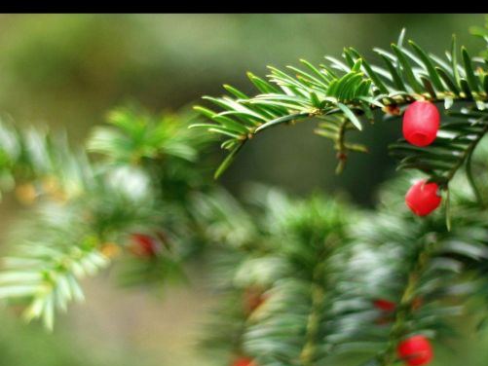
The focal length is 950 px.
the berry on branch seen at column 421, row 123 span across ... 0.8 cm
